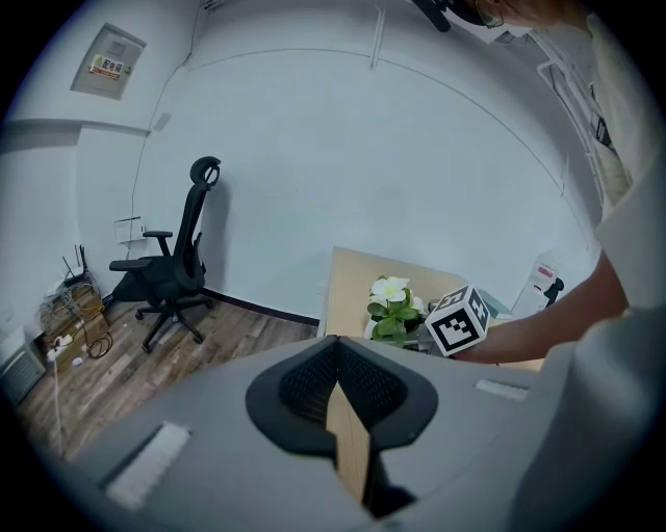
what depth is the spot at 346,221 at
Report lengths in cm. The spot at 346,221 lies at roughly 97 cm from the camera.
what depth is the spot at 454,314 at
Report lengths in cm. The spot at 454,314 lies at roughly 18 cm from the camera.
what depth is the spot at 336,284 at
Report lengths in cm. The spot at 336,284 lies at roughly 51 cm from the camera.
what depth is the spot at 264,346 at
Report lengths in cm. The spot at 264,346 lies at roughly 99 cm from the camera.
